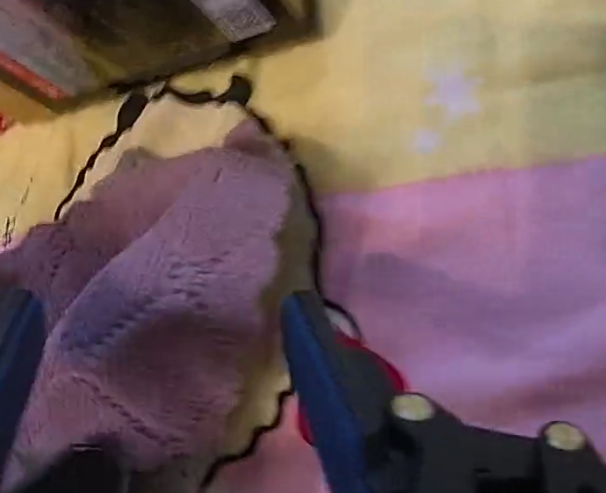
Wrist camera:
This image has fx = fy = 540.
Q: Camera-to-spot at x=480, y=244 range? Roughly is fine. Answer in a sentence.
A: The range from the camera to the spot at x=480, y=244 is 15 cm.
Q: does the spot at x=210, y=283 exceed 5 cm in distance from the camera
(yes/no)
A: Yes.
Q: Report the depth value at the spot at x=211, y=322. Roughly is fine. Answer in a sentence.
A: From where the picture was taken, the spot at x=211, y=322 is about 13 cm away.
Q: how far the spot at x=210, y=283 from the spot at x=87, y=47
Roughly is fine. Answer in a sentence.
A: The distance from the spot at x=210, y=283 to the spot at x=87, y=47 is 10 cm.
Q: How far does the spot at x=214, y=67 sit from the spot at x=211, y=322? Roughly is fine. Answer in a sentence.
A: A string stretched from the spot at x=211, y=322 to the spot at x=214, y=67 would measure 11 cm.
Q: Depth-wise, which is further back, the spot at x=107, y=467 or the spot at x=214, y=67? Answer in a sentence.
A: Measured from the camera, the farther of the spot at x=107, y=467 and the spot at x=214, y=67 is the spot at x=214, y=67.
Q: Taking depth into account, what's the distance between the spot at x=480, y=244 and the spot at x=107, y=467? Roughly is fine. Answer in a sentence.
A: The actual distance between the spot at x=480, y=244 and the spot at x=107, y=467 is close to 11 cm.
